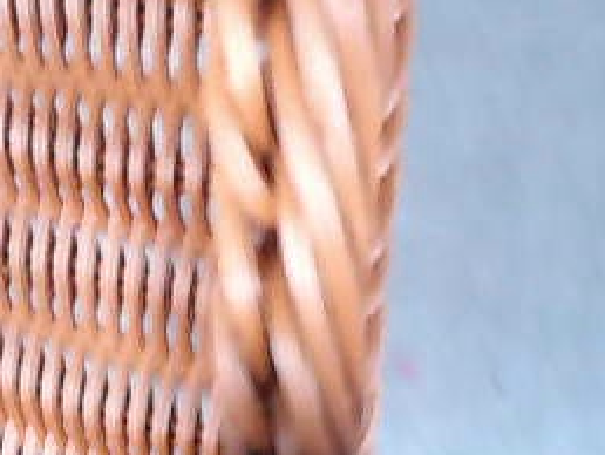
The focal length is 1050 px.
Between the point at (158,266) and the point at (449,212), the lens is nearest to the point at (158,266).
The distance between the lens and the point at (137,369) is 18.6 centimeters.
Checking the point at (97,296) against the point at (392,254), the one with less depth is the point at (97,296).
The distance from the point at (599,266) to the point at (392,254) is 8.2 centimeters.
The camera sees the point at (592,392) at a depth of 41.0 centimeters.
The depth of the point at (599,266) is 42.1 centimeters.
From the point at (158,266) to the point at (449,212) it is 26.6 centimeters.
